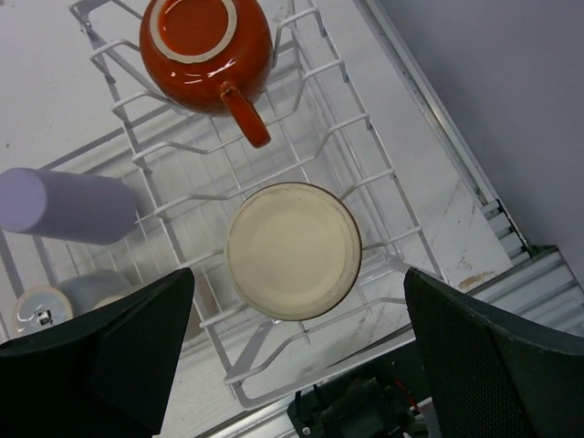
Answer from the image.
Am I right that the spot at x=97, y=191 is closer to the camera than the spot at x=393, y=380, or not? True or false?
True
Estimate how far from the lens the spot at x=223, y=276 is. (Unit: centimeters) Digits only.
48.2
Give me the range from the camera to the spot at x=515, y=163. (Unit: centimeters) Digits only.
42.7
camera to the spot at x=80, y=204 distance pls
(Unit: centimeters) Digits only.
36.0
